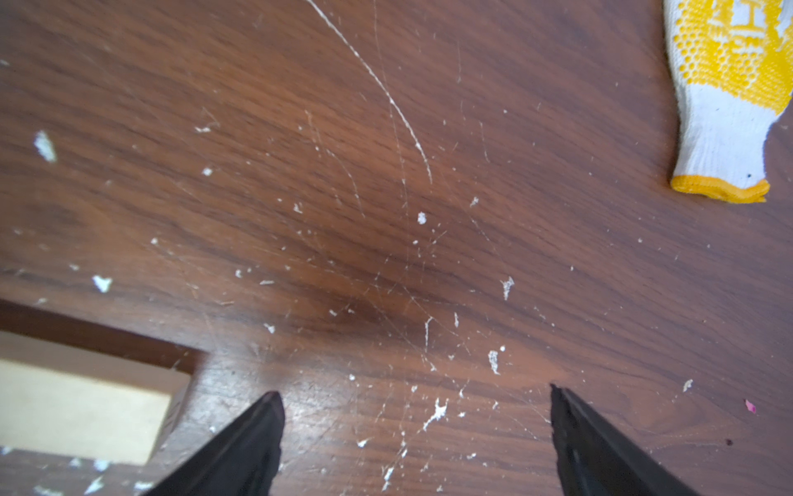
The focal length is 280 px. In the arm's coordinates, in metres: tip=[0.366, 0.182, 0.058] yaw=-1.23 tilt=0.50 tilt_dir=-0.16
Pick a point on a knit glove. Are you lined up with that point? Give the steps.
Knit glove: pixel (728, 38)
Where the gripper would land: (391, 365)
Error right in the picture: about 0.197 m
Error up in the picture: about 0.167 m
Picture right, in the arm's axes = (cos(yaw), sin(yaw)) = (cos(-1.23), sin(-1.23)) = (0.334, -0.942)
Picture up, in the arm's axes = (-sin(yaw), cos(yaw)) = (0.942, 0.334)
Move = error right * picture right + error up * picture up = 0.197 * (0.334, -0.942) + 0.167 * (0.942, 0.334) = (0.223, -0.130) m
Target = tip + move = (0.366, 0.182) + (0.223, -0.130) = (0.589, 0.052) m
Distance to move = sqrt(0.223^2 + (-0.130)^2) = 0.258 m
Lined up (within 0.02 m)? 0.258 >= 0.02, so no
